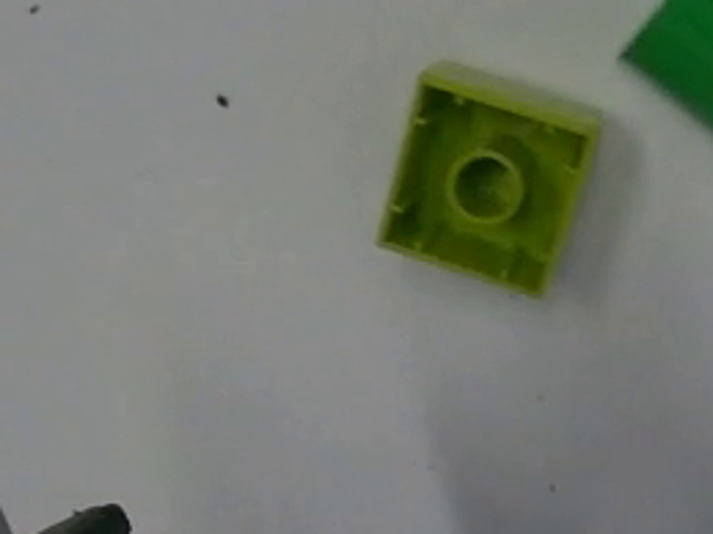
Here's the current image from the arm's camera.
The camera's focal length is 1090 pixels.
> If the green lego at (496, 155) were slid sideways to the nearer side edge of the photo, which edge would it reach, right or left?
1. right 2. left
1
> Panning which way, left or right, would be a mistake if you want the green lego at (496, 155) centred in the shot?
1. right 2. left
2
